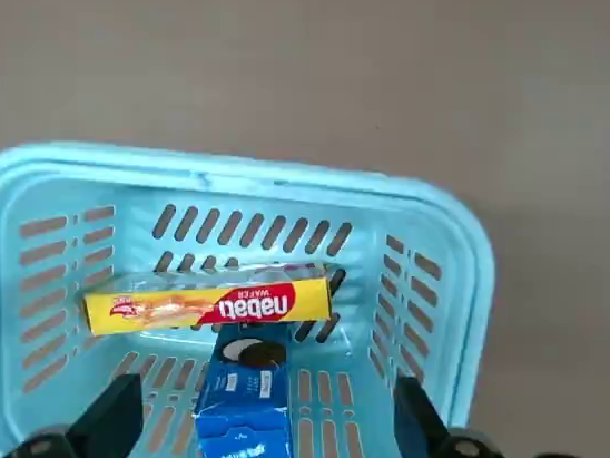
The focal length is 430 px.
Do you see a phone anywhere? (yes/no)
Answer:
no
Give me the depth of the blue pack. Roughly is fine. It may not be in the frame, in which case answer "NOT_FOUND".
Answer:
roughly 11 in
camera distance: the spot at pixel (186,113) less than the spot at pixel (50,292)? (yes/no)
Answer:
no
